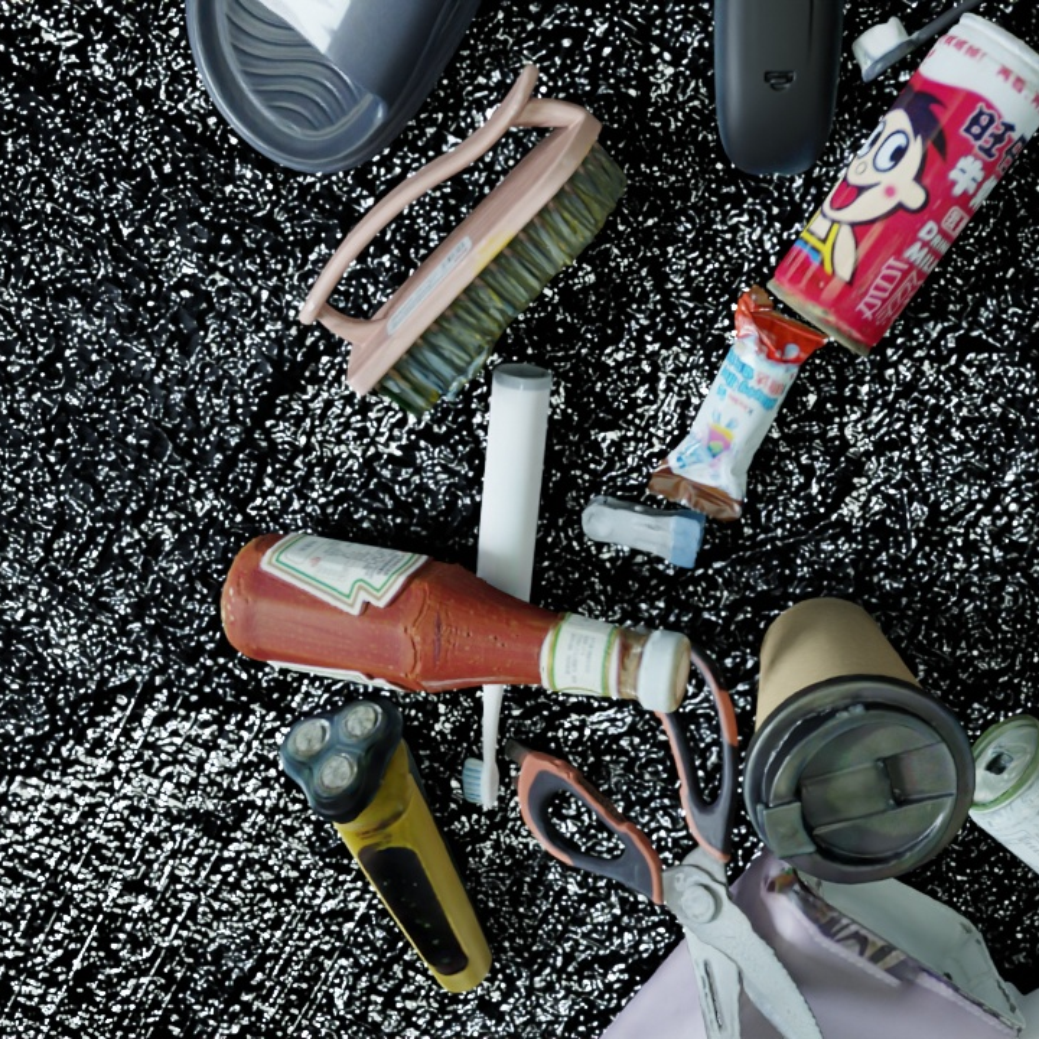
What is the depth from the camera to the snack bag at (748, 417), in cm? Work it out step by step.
Edges: (784, 315), (689, 507)
True size across the view ≈ 9.5 cm
Size in the image = √((784 − 689)² + (507 − 315)²) = 214 px
Focal length ≈ 1320 px
Depth = focal length × true size ÷ size in the image = 1320 × 9.5 ÷ 214 = 58.6 cm
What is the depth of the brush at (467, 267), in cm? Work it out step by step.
Edges: (591, 114), (349, 387)
True size across the view ≈ 15.1 cm
Size in the image = √((591 − 349)² + (387 − 114)²) = 365 px
Depth = focal length × true size ÷ size in the image = 1320 × 15.1 ÷ 365 = 54.6 cm
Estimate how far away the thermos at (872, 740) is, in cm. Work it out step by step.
Edges: (846, 601), (846, 884)
True size across the view ≈ 12.3 cm
Size in the image = 884 − 601 = 283 px
Depth = focal length × true size ÷ size in the image = 1320 × 12.3 ÷ 283 = 57.4 cm
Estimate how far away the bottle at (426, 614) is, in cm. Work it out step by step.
Edges: (223, 587), (689, 672)
True size across the view ≈ 20.9 cm
Size in the image = √((689 − 223)² + (672 − 587)²) = 474 px
Depth = focal length × true size ÷ size in the image = 1320 × 20.9 ÷ 474 = 58.2 cm
